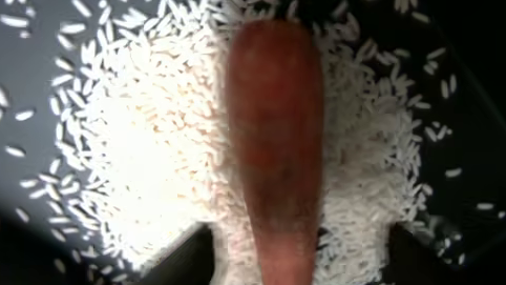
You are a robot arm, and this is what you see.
tool-frame move to the carrot near (x=275, y=77) (cm) = left by 0.4; up by 4.5; forward by 0.7
